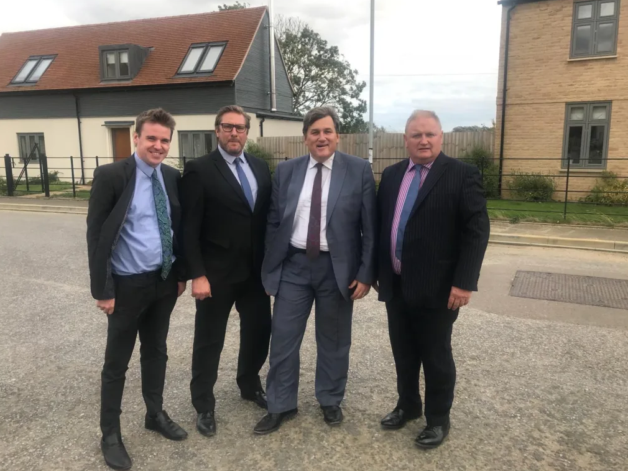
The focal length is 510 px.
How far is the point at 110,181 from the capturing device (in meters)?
2.73

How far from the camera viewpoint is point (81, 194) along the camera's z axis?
17.5 m

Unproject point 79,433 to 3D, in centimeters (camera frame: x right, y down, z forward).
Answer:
(-145, 122, 314)

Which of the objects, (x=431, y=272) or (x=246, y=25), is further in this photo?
(x=246, y=25)

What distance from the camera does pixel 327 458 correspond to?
2887 millimetres

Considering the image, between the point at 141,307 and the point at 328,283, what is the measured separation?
44.3 inches

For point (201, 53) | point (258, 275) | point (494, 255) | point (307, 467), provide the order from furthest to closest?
point (201, 53), point (494, 255), point (258, 275), point (307, 467)

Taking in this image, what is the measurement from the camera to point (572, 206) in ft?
43.1

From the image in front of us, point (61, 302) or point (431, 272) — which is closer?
point (431, 272)

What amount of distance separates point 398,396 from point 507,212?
31.9 ft

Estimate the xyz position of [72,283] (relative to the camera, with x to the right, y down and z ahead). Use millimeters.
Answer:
(-3182, 630, 6685)

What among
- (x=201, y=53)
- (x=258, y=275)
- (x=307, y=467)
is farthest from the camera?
(x=201, y=53)

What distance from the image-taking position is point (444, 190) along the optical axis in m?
2.87

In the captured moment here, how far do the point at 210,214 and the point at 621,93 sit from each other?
48.0 ft

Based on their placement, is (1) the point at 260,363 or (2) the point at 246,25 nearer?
(1) the point at 260,363

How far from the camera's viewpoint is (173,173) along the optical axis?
3111 mm

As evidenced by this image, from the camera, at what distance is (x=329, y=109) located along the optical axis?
122 inches

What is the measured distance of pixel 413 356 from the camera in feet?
10.7

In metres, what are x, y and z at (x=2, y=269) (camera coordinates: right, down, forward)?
(-4.59, 0.49, 7.48)

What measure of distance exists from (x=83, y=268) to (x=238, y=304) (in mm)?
5012

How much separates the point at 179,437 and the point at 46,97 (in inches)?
957

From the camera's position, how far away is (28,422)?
3268mm

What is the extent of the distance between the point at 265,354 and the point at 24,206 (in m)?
14.4
